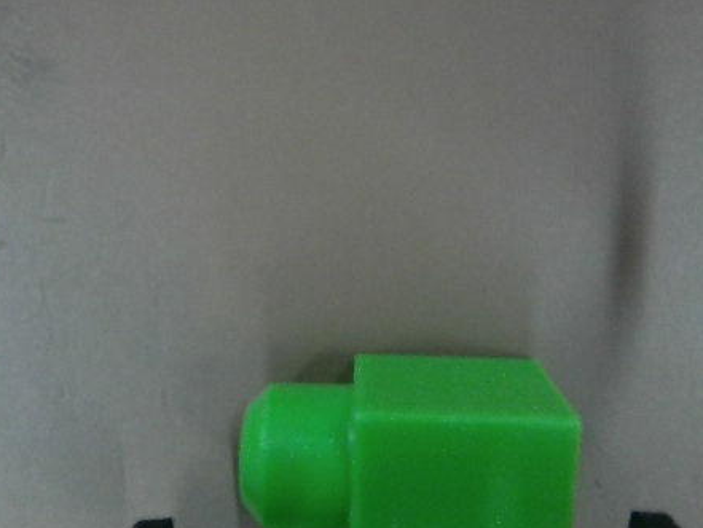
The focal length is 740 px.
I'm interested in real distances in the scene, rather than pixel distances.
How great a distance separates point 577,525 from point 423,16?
4.36 inches

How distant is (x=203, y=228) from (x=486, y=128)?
2.33 inches

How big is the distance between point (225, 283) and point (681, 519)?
110mm

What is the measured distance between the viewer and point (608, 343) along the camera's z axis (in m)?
0.152

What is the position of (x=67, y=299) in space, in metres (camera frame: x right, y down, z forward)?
(-0.058, 0.007, 0.151)

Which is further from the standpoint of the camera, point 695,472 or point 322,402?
point 695,472

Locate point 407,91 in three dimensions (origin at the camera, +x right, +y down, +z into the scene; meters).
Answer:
(0.011, -0.033, 0.142)

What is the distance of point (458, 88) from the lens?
0.142 meters

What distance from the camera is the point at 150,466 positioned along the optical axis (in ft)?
0.521

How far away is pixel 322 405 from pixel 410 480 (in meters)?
0.021

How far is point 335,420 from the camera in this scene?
13.0 cm

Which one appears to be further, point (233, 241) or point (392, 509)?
point (233, 241)

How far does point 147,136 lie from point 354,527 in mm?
82

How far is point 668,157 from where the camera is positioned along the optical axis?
0.144 metres

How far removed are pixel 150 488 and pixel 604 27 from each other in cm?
13.2

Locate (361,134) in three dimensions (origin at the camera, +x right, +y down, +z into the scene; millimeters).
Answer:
(2, -25, 144)

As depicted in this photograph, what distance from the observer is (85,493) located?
6.30 inches

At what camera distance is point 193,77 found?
14.2 centimetres

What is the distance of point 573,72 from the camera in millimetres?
141

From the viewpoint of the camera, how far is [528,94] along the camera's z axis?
142mm
